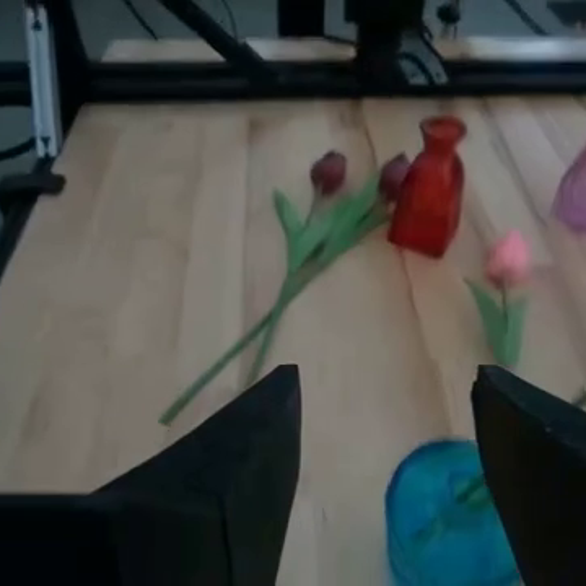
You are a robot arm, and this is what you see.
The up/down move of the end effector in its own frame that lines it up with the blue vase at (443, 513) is 0.113 m down.
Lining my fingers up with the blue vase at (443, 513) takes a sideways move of 0.033 m to the right.
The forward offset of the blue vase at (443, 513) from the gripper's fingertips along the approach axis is 0.085 m.
